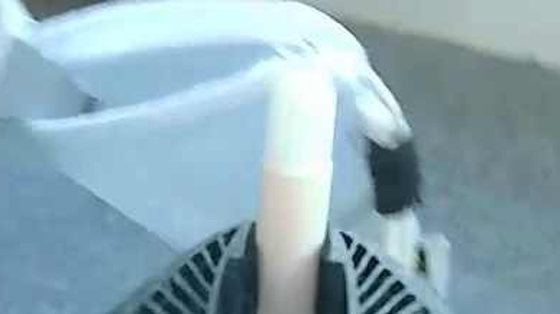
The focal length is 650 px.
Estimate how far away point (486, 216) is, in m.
0.401
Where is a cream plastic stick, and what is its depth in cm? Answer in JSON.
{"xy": [297, 145], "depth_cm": 12.0}
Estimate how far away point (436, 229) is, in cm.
39.7
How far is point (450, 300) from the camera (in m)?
0.352
